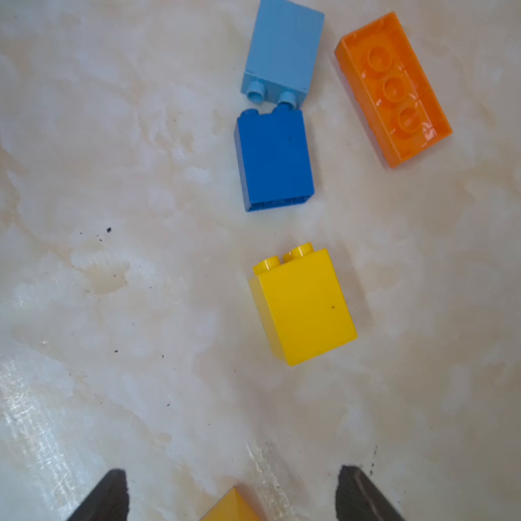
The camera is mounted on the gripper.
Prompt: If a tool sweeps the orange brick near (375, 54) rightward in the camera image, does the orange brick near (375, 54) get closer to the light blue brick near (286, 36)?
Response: No.

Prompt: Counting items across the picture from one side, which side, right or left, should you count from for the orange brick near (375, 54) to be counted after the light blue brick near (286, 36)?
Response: Left.

